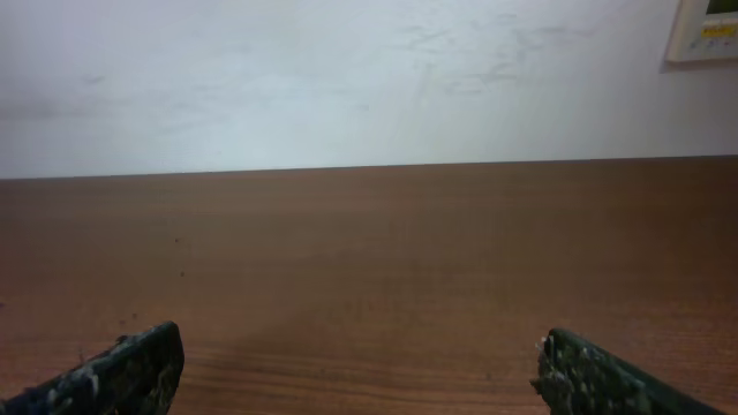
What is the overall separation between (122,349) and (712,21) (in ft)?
2.245

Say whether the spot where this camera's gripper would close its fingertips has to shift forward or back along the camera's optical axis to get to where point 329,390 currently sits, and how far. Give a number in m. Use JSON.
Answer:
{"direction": "forward", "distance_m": 0.180}

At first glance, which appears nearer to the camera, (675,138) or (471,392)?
(471,392)

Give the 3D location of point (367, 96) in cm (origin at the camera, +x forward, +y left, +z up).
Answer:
(58.0, -0.2, 17.1)

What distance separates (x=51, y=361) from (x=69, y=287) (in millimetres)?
112

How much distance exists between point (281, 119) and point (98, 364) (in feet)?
1.904

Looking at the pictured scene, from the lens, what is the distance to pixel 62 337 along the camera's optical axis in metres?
0.343

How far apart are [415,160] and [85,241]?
489 millimetres

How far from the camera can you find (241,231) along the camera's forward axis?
481 millimetres

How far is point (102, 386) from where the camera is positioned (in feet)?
0.218

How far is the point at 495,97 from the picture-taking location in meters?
0.559

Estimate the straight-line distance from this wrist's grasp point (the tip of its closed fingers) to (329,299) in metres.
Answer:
0.270

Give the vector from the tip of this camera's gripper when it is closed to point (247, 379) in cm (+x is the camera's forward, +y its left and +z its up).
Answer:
(19.2, 9.1, -9.9)

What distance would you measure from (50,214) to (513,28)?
2.425 feet

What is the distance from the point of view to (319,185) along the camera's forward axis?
0.586 metres

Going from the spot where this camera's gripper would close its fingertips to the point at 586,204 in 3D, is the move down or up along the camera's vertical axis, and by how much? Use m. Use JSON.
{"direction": "up", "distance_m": 0.037}

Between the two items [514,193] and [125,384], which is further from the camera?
[514,193]

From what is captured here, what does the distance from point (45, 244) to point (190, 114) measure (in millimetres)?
280

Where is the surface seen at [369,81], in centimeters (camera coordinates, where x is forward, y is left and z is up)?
(56.9, -0.6, 19.0)

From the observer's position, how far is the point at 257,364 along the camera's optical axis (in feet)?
0.981

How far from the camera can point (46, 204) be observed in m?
0.608

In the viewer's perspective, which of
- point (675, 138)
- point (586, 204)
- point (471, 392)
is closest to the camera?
point (471, 392)

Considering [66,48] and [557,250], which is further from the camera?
[66,48]

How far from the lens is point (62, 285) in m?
0.412

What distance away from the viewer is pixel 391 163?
631 millimetres

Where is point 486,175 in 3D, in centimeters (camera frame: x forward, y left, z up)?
(56.2, -18.1, 4.6)

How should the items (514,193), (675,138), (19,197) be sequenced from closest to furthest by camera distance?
(514,193), (675,138), (19,197)
